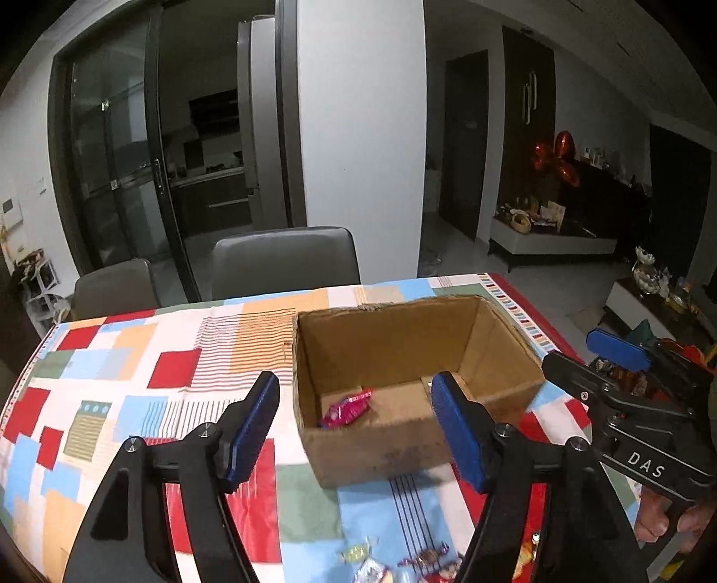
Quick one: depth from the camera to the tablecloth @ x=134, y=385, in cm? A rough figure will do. The camera is 38 cm from the tablecloth @ x=134, y=385.
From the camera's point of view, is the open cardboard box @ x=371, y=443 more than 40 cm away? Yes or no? No.
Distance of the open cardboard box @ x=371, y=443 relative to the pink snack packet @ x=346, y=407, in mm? Roughly 138 mm.
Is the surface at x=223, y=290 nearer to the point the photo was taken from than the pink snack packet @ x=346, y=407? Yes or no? No.
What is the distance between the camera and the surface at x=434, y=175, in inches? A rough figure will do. Estimated at 123 in.
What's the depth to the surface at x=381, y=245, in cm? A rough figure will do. Somewhere near 144 cm.
